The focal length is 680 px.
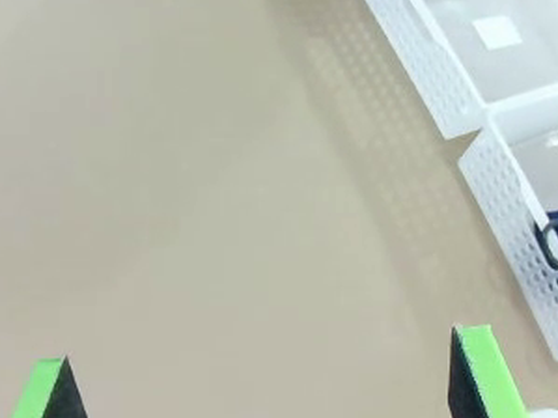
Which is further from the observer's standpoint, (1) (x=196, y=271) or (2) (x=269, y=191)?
(2) (x=269, y=191)

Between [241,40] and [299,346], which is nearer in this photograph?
[299,346]

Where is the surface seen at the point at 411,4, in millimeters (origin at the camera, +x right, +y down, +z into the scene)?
(116, -173, 554)

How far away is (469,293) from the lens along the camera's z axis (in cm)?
53.4

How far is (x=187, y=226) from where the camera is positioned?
48.8 cm

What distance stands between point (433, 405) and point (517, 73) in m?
0.344

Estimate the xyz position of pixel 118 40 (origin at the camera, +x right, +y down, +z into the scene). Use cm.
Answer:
(-13.1, -13.8, 53.2)

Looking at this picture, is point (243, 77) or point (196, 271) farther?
point (243, 77)

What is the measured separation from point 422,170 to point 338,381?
19.6cm

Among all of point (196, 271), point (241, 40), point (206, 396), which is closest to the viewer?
point (206, 396)

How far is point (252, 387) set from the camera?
0.457m

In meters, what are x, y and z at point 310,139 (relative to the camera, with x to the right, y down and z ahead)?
(0.026, -0.056, 0.547)

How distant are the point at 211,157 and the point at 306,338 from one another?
154 millimetres

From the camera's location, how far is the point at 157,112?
1.697ft

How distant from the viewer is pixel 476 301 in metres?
0.533

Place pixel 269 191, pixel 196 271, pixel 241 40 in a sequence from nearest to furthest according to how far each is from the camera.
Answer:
pixel 196 271
pixel 269 191
pixel 241 40

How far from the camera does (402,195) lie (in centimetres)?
55.2

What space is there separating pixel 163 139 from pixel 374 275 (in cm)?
19.2

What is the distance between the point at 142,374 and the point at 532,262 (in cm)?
31.3

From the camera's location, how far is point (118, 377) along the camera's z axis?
433mm

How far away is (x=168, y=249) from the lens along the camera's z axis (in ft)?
1.567

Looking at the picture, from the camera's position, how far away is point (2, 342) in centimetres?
41.8

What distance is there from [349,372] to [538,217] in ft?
0.593
